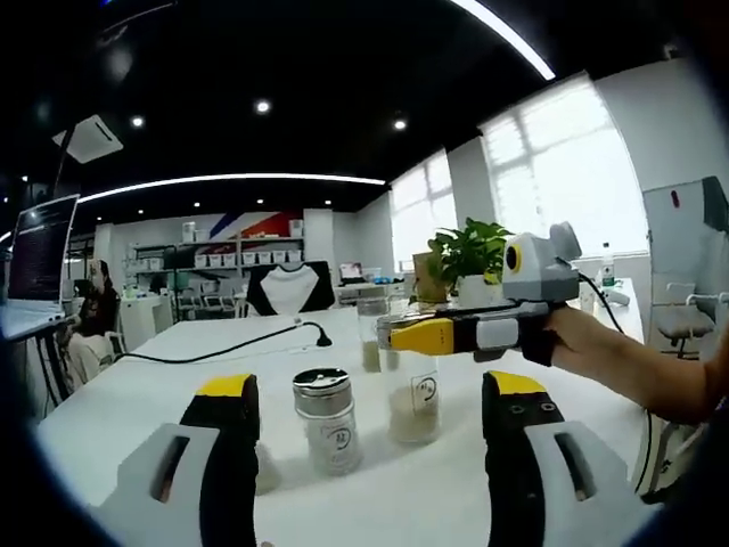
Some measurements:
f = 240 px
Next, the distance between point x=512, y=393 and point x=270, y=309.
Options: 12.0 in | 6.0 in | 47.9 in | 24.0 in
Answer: 47.9 in
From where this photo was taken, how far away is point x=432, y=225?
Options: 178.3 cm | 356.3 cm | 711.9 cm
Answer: 356.3 cm
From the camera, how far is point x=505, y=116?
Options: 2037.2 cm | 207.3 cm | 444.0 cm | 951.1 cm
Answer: 207.3 cm
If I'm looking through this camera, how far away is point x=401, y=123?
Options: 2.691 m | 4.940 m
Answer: 2.691 m
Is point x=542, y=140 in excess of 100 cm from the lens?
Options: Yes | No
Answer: Yes
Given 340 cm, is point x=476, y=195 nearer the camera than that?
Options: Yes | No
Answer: Yes
